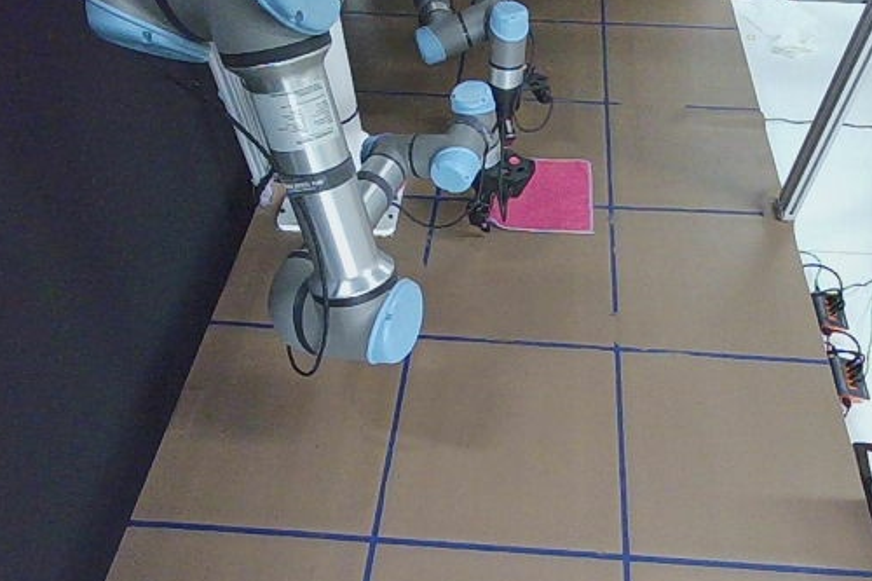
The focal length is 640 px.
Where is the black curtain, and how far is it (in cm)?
(98, 194), 101.7 cm
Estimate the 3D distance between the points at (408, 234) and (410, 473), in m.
0.570
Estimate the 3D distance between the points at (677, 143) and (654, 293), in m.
0.511
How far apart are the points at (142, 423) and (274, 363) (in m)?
0.285
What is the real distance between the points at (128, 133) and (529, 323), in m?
0.773
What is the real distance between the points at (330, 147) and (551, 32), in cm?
144.5
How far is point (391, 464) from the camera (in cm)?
109.8
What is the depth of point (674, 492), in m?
1.071
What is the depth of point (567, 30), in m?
1.919
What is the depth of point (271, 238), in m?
1.401
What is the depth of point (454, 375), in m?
1.201
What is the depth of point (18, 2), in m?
0.807
